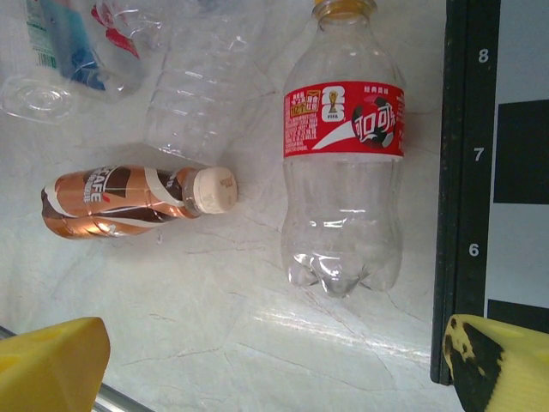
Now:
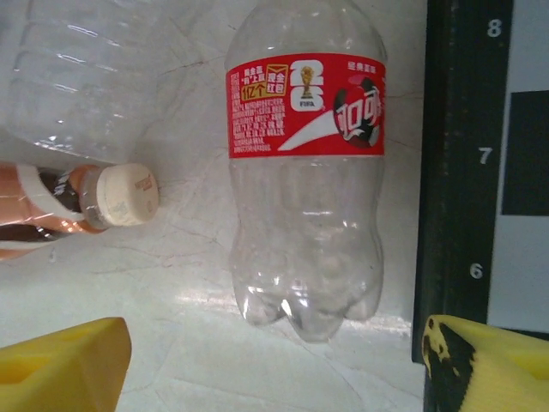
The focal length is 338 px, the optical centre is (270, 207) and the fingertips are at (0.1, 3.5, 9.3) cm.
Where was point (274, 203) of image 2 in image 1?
[310, 189]
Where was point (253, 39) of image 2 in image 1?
[300, 74]
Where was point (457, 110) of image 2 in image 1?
[453, 119]
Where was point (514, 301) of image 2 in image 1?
[503, 274]
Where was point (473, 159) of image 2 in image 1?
[468, 157]
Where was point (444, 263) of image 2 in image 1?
[447, 244]
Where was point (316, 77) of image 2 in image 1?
[340, 98]
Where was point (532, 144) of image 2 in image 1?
[517, 145]
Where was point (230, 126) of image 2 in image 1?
[284, 135]
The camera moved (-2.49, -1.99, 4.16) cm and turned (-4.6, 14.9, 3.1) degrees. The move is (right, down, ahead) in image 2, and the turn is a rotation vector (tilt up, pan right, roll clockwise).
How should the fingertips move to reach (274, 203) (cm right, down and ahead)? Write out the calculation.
Match in image 1: (310, 189)
Lens distortion: small
Corrected for the turn = (310, 189) rotated by (4.6, -14.9, -3.1) degrees = (220, 162)
Parallax in x = 220 - 274 = -54 px
Pixels from centre = 220 - 270 = -50 px
Depth = (focal length * move right - pixels from centre * move ahead) / parallax = (338 * (-2.49) - (-50) * 4.16) / (-54) = (-841.62 - (-208)) / (-54) = -633.62 / (-54) = 11.7 cm
Right of the camera = (x - centre x) * depth / focal length = (274 - 270) * 11.7 / 338 = 0.1 cm
Down from the camera = (y - centre y) * depth / focal length = (203 - 207) * 11.7 / 338 = -0.1 cm
From the fingertips = (right, down, depth) - fingertips = (0.1, -0.1, 11.7) - (0.1, 3.5, 9.3) = (0.0, -3.6, 2.4) cm
Would the fingertips close on that exact spot? no
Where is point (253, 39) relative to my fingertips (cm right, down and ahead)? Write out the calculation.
Match in image 1: (300, 74)
Lens distortion: small
Corrected for the turn = (300, 74) rotated by (4.6, -14.9, -3.1) degrees = (202, 40)
Parallax in x = 202 - 253 = -51 px
Pixels from centre = 202 - 270 = -68 px
Depth = (focal length * move right - pixels from centre * move ahead) / parallax = (338 * (-2.49) - (-68) * 4.16) / (-51) = (-841.62 - (-282.88)) / (-51) = -558.74 / (-51) = 11.0 cm
Right of the camera = (x - centre x) * depth / focal length = (253 - 270) * 11.0 / 338 = -0.6 cm
Down from the camera = (y - centre y) * depth / focal length = (39 - 207) * 11.0 / 338 = -5.5 cm
From the fingertips = (right, down, depth) - fingertips = (-0.6, -5.5, 11.0) - (0.1, 3.5, 9.3) = (-0.7, -9.0, 1.7) cm
Would the fingertips close on that exact spot? no
